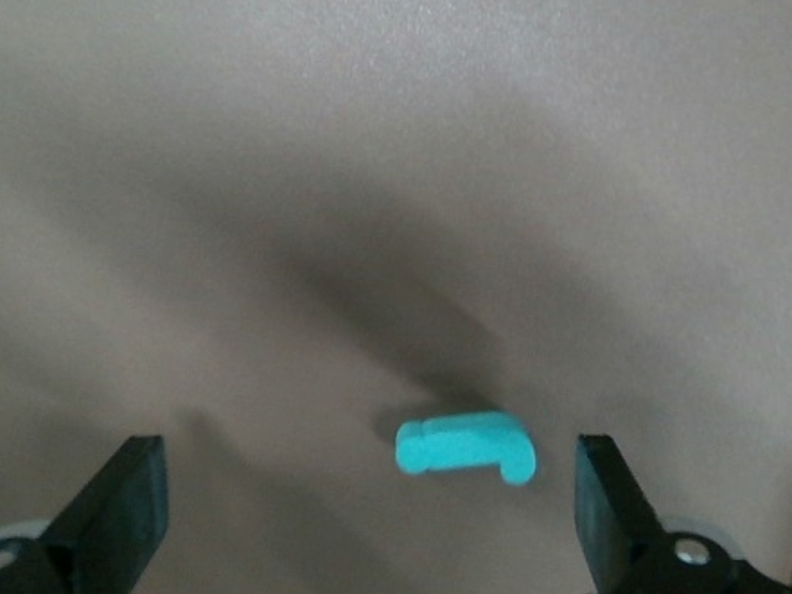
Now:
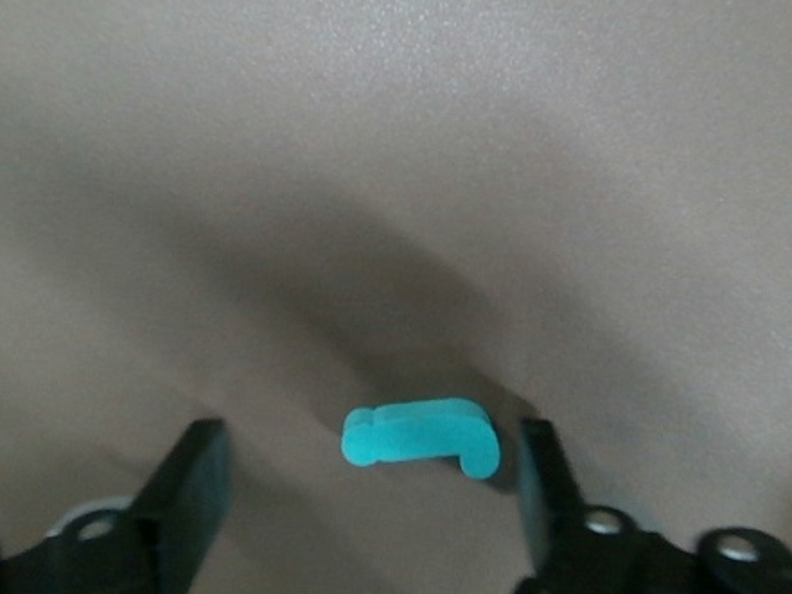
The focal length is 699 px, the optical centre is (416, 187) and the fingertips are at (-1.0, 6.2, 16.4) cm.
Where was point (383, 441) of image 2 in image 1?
[433, 452]
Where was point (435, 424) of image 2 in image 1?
[478, 435]
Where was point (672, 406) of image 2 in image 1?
[686, 394]
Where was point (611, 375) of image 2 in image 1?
[626, 363]
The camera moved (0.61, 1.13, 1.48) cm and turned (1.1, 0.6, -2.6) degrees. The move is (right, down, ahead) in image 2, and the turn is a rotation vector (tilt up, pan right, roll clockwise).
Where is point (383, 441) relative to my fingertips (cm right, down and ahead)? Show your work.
Same point in image 1: (433, 452)
Lens distortion: small
With the camera's turn undone = (433, 452) rotated by (-1.1, -0.6, 2.6) degrees = (413, 468)
Shift in x = 413 - 383 = 30 px
Pixels from centre = 413 - 416 = -3 px
Depth = (focal length × move right - pixels from centre × move ahead) / shift = (699 × 0.61 - (-3) × 1.48) / 30 = (426.39 - (-4.44)) / 30 = 430.83 / 30 = 14.4 cm
Right of the camera = (x - centre x) × depth / focal length = (383 - 416) × 14.4 / 699 = -0.7 cm
Down from the camera = (y - centre y) × depth / focal length = (441 - 187) × 14.4 / 699 = 5.2 cm
Offset = (right, down, depth) - fingertips = (-0.7, 5.2, 14.4) - (-1.0, 6.2, 16.4) = (0.3, -1.0, -2.0) cm
Would closing now pinch that exact spot? maybe
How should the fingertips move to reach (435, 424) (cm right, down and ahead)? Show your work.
Same point in image 1: (478, 435)
Lens distortion: small
With the camera's turn undone = (478, 435) rotated by (-1.1, -0.6, 2.6) degrees = (459, 452)
Shift in y = 452 - 424 = 28 px
Pixels from centre = 452 - 187 = 265 px
Depth = (focal length × move down - pixels from centre × move ahead) / shift = (699 × 1.13 - 265 × 1.48) / 28 = (789.87 - 392.2) / 28 = 397.67 / 28 = 14.2 cm
Right of the camera = (x - centre x) × depth / focal length = (435 - 416) × 14.2 / 699 = 0.4 cm
Down from the camera = (y - centre y) × depth / focal length = (424 - 187) × 14.2 / 699 = 4.8 cm
Offset = (right, down, depth) - fingertips = (0.4, 4.8, 14.2) - (-1.0, 6.2, 16.4) = (1.4, -1.4, -2.2) cm
Would closing now pinch that exact spot? maybe
